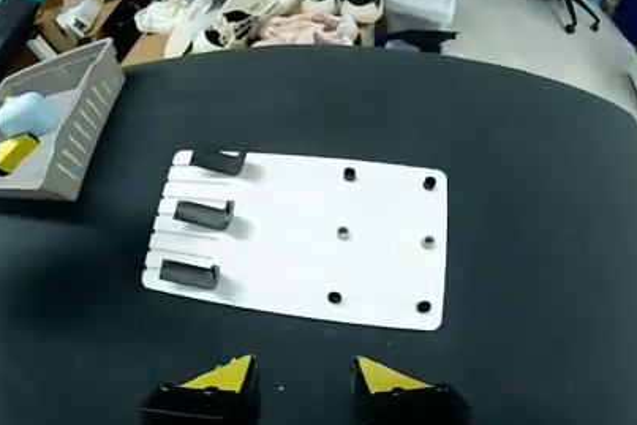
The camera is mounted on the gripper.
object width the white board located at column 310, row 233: 15.8cm.
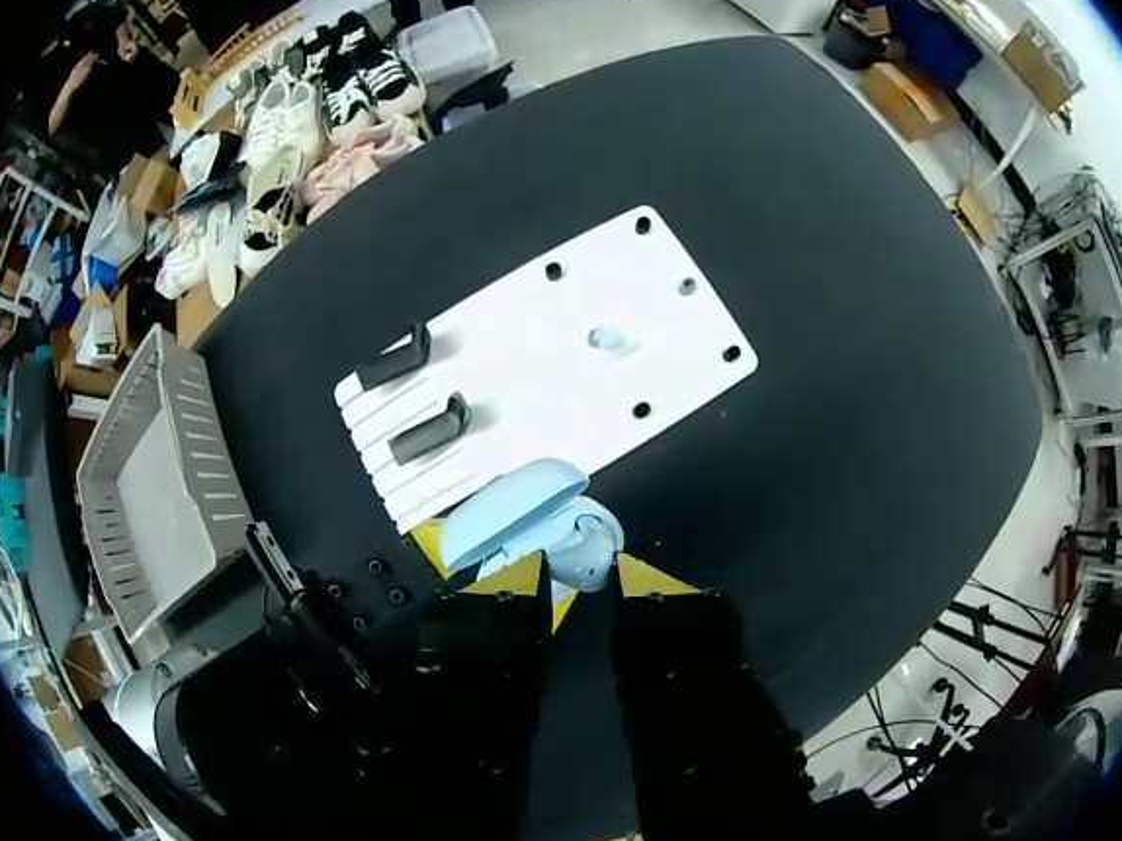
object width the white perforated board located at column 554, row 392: 15.7cm.
